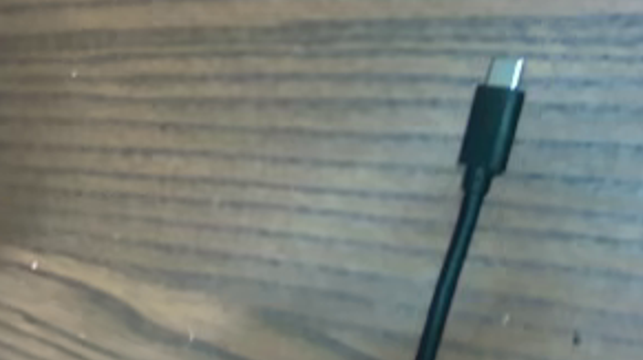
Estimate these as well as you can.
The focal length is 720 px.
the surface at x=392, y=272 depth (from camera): 18.5 centimetres
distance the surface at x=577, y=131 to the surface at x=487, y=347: 5.7 centimetres
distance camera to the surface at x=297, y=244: 19.2 centimetres
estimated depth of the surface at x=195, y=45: 20.5 centimetres
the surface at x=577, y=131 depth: 17.8 centimetres
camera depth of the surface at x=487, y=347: 17.7 centimetres
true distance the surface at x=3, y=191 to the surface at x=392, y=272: 12.2 centimetres
